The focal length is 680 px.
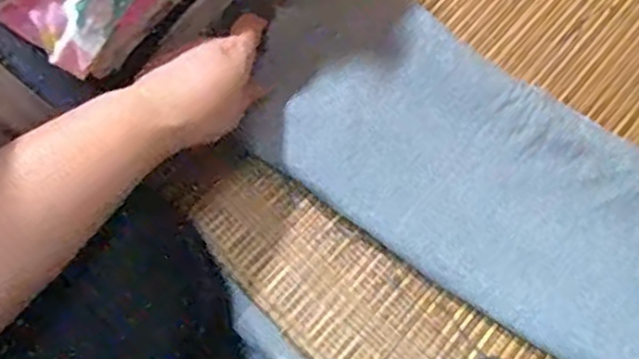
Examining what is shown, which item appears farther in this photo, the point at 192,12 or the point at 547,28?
the point at 547,28

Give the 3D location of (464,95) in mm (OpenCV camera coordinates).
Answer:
(116, -67, 534)

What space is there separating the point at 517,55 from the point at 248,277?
0.292m

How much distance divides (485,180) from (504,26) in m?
0.153

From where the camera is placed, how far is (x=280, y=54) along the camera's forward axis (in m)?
0.539

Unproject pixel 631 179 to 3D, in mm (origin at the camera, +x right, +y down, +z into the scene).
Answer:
(244, 0, 507)

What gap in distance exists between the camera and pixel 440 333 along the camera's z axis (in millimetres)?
492

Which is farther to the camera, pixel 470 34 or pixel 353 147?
pixel 470 34

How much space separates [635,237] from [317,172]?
248 mm

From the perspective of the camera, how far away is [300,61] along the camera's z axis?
54.0 centimetres

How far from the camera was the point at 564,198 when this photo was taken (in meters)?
0.511

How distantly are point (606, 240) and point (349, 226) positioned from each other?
0.197 m

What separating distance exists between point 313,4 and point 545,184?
0.775ft

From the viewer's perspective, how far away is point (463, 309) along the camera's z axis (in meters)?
0.499

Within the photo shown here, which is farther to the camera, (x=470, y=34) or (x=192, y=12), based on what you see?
(x=470, y=34)

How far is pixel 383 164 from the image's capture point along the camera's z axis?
52.0cm

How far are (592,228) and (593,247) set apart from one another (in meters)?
0.015

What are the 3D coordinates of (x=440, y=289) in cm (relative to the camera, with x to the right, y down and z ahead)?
(9.1, 8.3, 50.5)

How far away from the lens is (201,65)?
462 mm

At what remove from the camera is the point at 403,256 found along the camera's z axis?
0.506 meters

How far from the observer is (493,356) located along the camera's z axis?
48.6 centimetres
